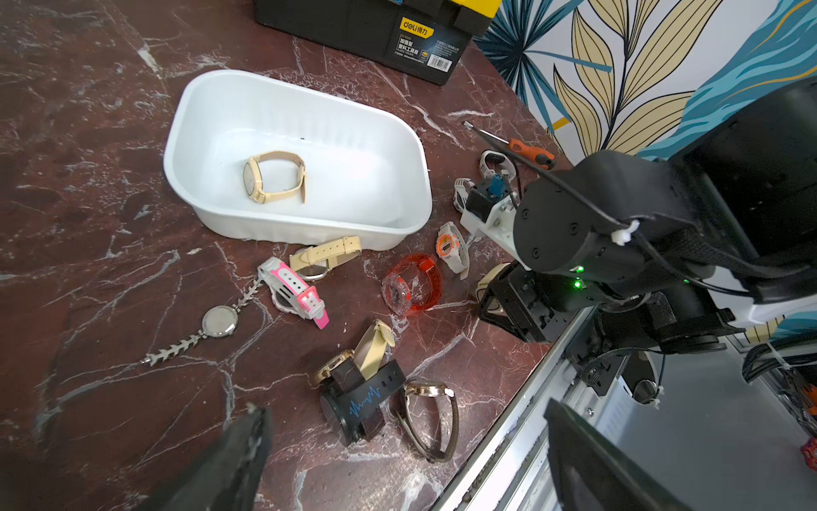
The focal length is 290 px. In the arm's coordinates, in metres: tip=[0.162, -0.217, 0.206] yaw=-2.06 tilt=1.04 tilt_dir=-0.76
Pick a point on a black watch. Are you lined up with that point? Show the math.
Black watch: at (362, 397)
Where the gripper would land, going straight down: (315, 421)
Offset right in the image ~ 0.023 m
Offset up in the image ~ 0.014 m
Image right, in the arm's axes = (cos(yaw), sin(yaw)) = (cos(-2.06), sin(-2.06)) = (-0.470, -0.883)
Image up, in the arm's axes = (-sin(yaw), cos(yaw)) = (0.883, -0.470)
Move = offset right * image right + offset up * image up = 0.023 * (-0.470, -0.883) + 0.014 * (0.883, -0.470) = (0.002, -0.027) m
Goal = tip + move = (0.162, -0.217) + (0.002, -0.027) = (0.164, -0.244) m
Distance to move = sqrt(0.002**2 + (-0.027)**2) = 0.027 m
Lined up (within 0.02 m)? 0.027 >= 0.02, so no
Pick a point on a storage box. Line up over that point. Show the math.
Storage box: at (354, 176)
Where the gripper would land, going straight down: (315, 421)
Offset right in the image ~ 0.007 m
Offset up in the image ~ 0.264 m
Image right, in the arm's axes = (cos(yaw), sin(yaw)) = (cos(-2.06), sin(-2.06)) = (-0.470, -0.883)
Image up, in the arm's axes = (-sin(yaw), cos(yaw)) = (0.883, -0.470)
Move = offset right * image right + offset up * image up = 0.007 * (-0.470, -0.883) + 0.264 * (0.883, -0.470) = (0.230, -0.130) m
Goal = tip + move = (0.162, -0.217) + (0.230, -0.130) = (0.392, -0.347) m
Distance to move = sqrt(0.230**2 + (-0.130)**2) = 0.264 m
Lined up before the move (within 0.02 m)? 0.264 >= 0.02, so no
